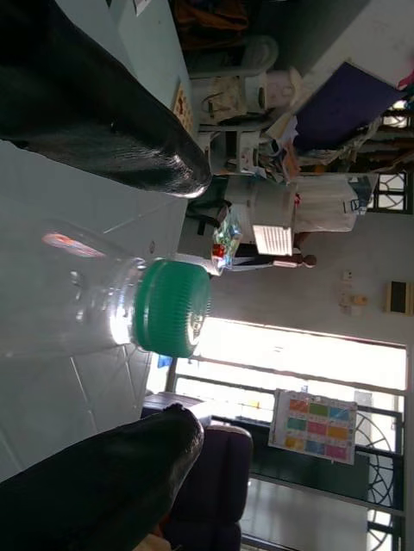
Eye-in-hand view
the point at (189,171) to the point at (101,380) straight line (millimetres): 466
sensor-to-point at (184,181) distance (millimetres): 89
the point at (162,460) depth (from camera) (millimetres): 77
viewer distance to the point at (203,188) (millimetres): 103
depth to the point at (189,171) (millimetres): 85
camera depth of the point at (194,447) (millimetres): 89
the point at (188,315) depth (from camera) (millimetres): 103
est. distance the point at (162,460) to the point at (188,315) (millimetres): 39
